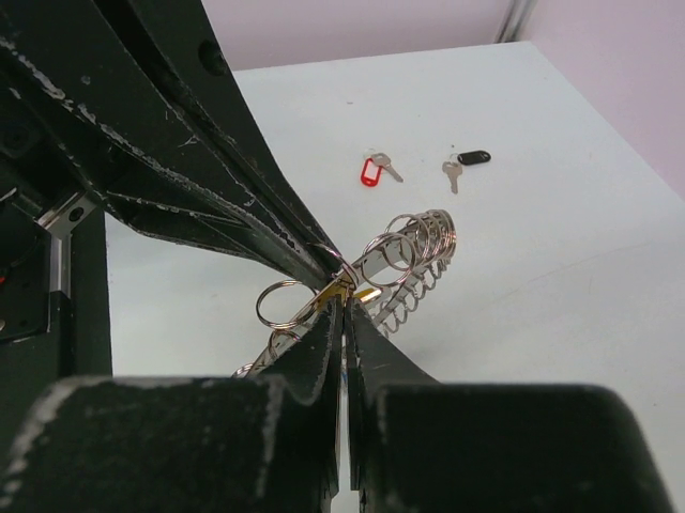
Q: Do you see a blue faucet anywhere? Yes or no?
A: No.
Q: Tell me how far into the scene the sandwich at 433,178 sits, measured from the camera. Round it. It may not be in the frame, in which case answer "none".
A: none
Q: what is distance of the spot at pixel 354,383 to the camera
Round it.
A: 0.08 m.
